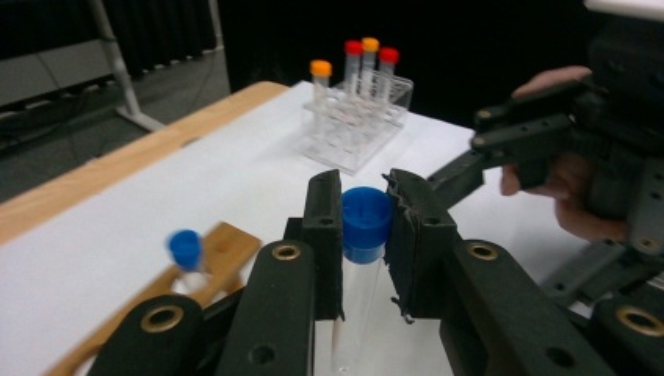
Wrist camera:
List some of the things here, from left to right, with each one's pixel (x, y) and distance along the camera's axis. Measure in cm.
- wooden test tube holder: [227, 248], 21.8 cm
- clear test tube rack: [343, 130], 46.0 cm

